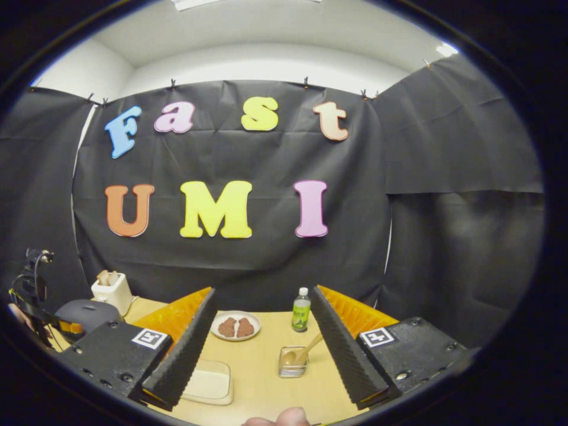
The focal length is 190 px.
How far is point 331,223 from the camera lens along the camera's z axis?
0.979 meters

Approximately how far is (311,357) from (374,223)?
0.837 metres

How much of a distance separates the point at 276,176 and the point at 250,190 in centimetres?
15.5

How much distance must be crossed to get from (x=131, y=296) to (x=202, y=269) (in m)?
0.428

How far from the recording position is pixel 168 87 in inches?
30.33

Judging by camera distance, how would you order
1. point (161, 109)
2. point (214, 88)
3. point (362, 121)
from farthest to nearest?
point (362, 121)
point (214, 88)
point (161, 109)

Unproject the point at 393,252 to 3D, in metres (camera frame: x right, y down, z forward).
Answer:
(0.642, 0.249, 0.946)

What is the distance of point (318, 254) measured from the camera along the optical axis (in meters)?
0.959

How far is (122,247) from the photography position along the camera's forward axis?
70.4cm

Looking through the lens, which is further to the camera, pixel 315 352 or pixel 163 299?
pixel 163 299

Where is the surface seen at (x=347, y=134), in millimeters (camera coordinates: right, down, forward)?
(408, -551, 1043)

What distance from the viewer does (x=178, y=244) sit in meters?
0.827

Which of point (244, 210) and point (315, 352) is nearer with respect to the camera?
point (315, 352)

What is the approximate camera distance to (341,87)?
43.21 inches

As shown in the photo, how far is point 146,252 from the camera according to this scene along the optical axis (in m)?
0.761

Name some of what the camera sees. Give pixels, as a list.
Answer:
- chopstick holder (292, 363)

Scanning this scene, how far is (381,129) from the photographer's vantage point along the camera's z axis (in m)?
1.069

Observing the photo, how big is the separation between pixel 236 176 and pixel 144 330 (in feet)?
3.011
